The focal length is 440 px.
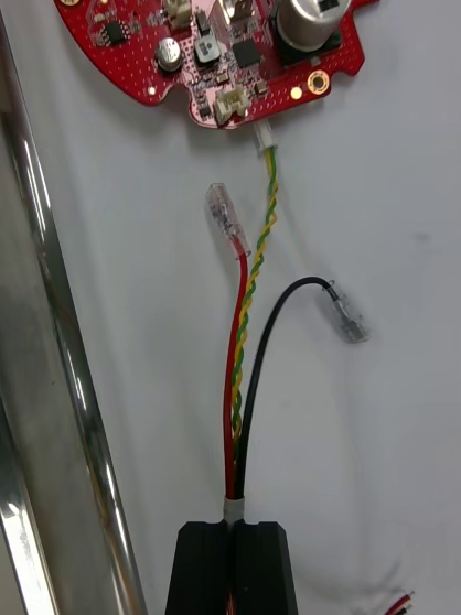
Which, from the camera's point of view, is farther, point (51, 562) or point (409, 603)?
point (409, 603)

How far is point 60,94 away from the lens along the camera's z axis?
0.13 m

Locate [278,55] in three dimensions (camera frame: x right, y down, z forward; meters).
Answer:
(0.013, -0.068, 0.120)

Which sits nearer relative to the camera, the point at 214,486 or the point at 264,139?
the point at 264,139

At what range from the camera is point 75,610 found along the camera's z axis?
0.14 meters

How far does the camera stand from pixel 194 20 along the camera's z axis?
0.381 ft

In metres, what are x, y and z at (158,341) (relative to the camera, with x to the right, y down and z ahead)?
(-0.024, 0.011, 0.144)

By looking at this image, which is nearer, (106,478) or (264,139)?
(264,139)

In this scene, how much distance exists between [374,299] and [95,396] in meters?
0.10

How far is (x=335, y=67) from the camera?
122 millimetres

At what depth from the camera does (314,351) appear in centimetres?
14.1

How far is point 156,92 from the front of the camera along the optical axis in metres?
0.12

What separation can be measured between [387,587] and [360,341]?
0.10m

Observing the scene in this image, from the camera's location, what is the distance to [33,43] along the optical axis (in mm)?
130

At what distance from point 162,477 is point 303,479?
0.05m

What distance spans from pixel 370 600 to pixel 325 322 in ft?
0.35

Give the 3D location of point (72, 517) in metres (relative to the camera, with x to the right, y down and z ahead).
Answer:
(-0.052, 0.069, 0.139)

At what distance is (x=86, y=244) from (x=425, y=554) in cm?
15.9

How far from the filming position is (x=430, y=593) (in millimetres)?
153

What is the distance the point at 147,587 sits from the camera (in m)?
0.16
